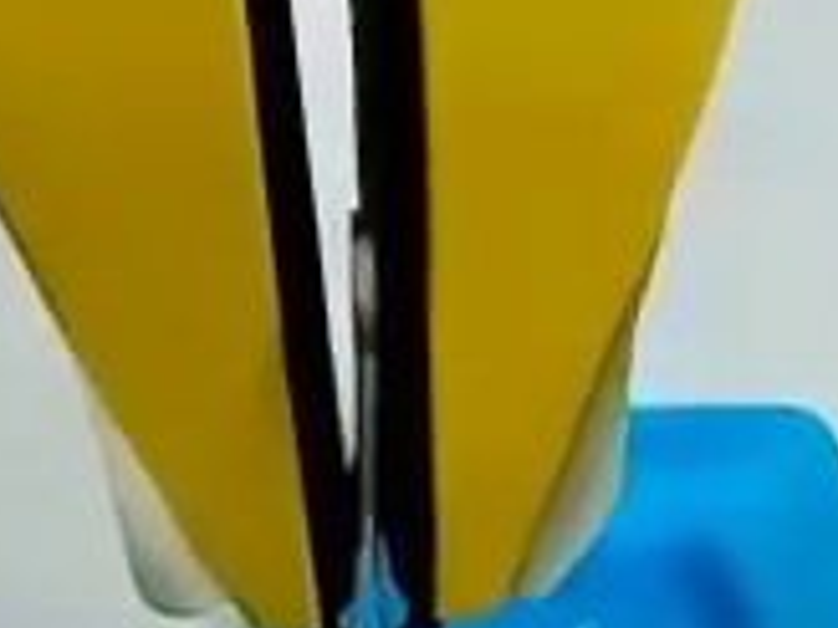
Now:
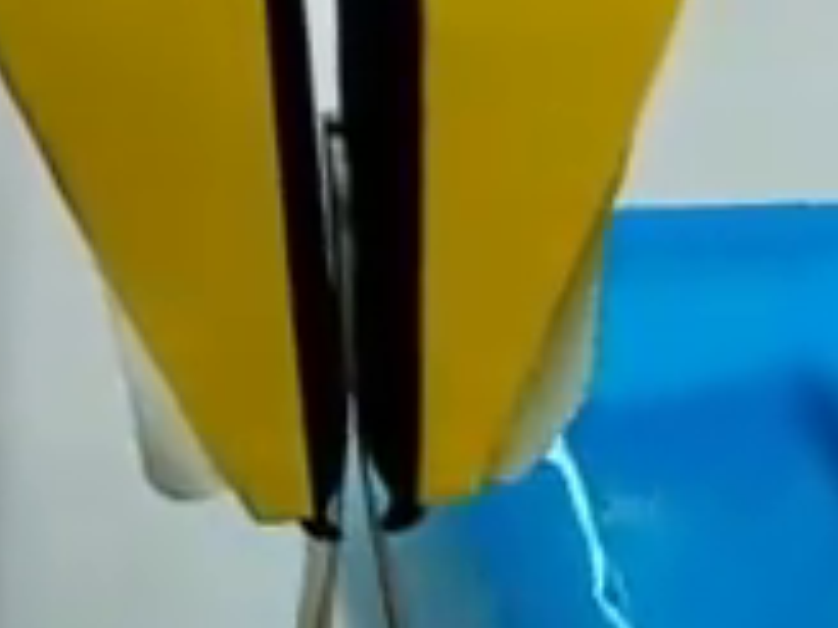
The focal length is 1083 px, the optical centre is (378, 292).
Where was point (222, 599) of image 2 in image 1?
out of view
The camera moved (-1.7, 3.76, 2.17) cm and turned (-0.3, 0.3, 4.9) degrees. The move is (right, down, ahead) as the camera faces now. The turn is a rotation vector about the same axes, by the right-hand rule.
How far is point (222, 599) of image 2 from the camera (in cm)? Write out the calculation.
In image 1: out of view, so can't triangulate
Estimated depth ≈ 19.7 cm
